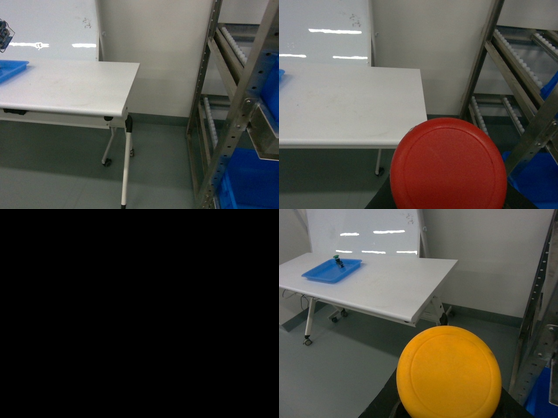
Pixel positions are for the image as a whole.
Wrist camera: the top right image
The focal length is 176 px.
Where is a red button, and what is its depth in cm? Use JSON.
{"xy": [448, 164], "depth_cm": 6.5}
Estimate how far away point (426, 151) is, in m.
0.07
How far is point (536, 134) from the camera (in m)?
0.60
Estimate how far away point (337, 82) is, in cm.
73.8
